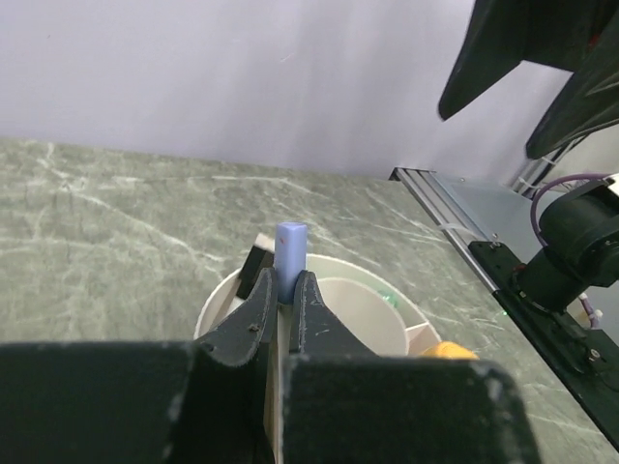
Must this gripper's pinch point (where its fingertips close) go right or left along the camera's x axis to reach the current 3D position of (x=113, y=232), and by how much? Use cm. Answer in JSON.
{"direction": "left", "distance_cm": 17.3}

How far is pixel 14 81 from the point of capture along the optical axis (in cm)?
39.5

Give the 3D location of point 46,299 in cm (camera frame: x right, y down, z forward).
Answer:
(-19.4, 4.8, 27.7)

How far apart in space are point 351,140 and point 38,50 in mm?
396

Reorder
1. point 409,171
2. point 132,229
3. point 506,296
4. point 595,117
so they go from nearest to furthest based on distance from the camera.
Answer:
point 595,117
point 132,229
point 506,296
point 409,171

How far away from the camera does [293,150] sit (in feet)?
1.814

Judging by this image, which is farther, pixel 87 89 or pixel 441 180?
pixel 441 180

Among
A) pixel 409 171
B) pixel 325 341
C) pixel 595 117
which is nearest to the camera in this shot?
pixel 325 341

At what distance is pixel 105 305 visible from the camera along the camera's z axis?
0.288 metres

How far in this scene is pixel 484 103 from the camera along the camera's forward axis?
0.615m

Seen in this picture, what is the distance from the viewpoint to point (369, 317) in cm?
21.2

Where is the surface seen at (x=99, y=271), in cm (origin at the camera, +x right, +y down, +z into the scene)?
(-17.3, 3.0, 31.1)

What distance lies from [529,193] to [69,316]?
77.7cm

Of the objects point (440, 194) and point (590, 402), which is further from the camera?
point (440, 194)

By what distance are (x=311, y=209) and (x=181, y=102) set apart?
0.206 metres

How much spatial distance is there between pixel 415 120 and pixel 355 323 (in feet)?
1.523

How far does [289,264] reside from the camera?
14.3 cm

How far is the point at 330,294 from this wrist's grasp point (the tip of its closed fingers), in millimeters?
65

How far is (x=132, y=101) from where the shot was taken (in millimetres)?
441

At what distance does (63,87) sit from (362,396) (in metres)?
0.499

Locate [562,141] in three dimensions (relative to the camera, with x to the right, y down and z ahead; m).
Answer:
(0.132, -0.048, 0.195)

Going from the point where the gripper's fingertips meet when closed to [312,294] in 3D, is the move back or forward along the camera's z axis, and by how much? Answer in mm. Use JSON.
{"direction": "back", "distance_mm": 35}

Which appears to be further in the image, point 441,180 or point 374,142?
point 441,180

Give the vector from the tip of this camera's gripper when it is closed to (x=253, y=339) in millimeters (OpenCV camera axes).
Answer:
(-6, 5, -68)

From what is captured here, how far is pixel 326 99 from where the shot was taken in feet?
1.703

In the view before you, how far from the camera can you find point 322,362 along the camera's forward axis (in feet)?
0.108

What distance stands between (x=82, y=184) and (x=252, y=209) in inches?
6.97
